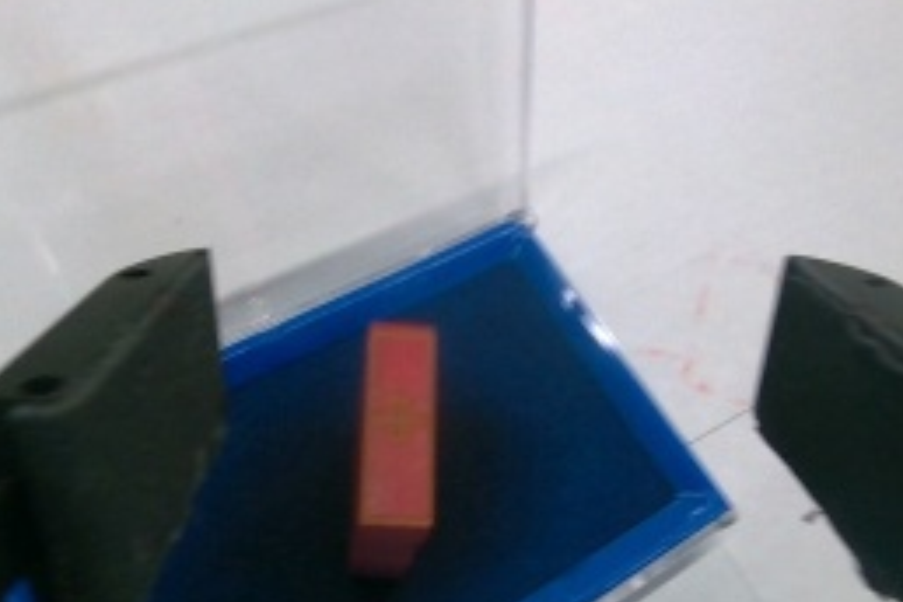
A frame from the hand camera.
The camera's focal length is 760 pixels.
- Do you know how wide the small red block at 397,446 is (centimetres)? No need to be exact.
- 1 cm
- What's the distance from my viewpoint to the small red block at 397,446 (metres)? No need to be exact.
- 0.12 m
